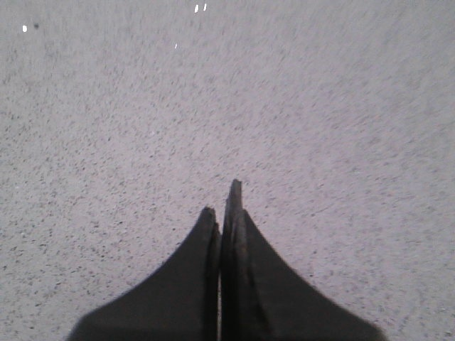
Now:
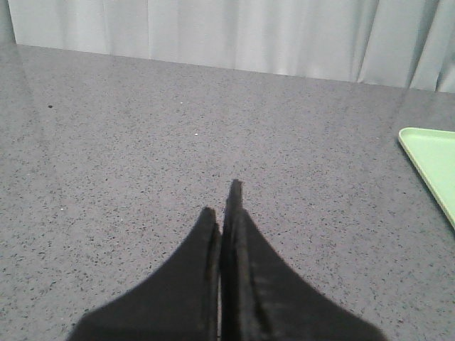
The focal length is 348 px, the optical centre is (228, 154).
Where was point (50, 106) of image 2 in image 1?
[35, 29]
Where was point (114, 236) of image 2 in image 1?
[121, 222]
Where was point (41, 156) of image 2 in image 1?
[31, 107]
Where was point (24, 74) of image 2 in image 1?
out of view
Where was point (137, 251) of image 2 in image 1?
[148, 241]
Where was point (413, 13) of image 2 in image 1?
out of view
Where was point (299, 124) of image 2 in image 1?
[347, 41]
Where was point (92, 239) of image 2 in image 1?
[96, 225]
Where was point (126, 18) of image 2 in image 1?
out of view
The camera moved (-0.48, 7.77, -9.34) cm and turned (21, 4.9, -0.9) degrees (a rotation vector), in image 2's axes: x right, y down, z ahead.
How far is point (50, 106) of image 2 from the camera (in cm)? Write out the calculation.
Same point in image 1: (35, 29)
Lens distortion: small
Without the rotation = (35, 29) rotated by (-21, -4.9, 0.9) degrees = (9, 156)
Parallax in y = 156 − 106 = 50 px
Pixels from centre = 156 − 154 = 2 px
Depth = (focal length × move down − pixels from centre × move ahead) / parallax = (348 × 7.77 − 2 × (-9.34)) / 50 = (2703.96 − (-18.68)) / 50 = 2722.64 / 50 = 54.5 cm
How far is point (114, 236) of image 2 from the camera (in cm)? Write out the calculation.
Same point in image 1: (121, 222)
Lens distortion: small
Without the rotation = (121, 222) rotated by (-21, -4.9, 0.9) degrees = (64, 375)
Parallax in y = 375 − 236 = 139 px
Pixels from centre = 375 − 154 = 221 px
Depth = (focal length × move down − pixels from centre × move ahead) / parallax = (348 × 7.77 − 221 × (-9.34)) / 139 = (2703.96 − (-2064.14)) / 139 = 4768.1 / 139 = 34.3 cm
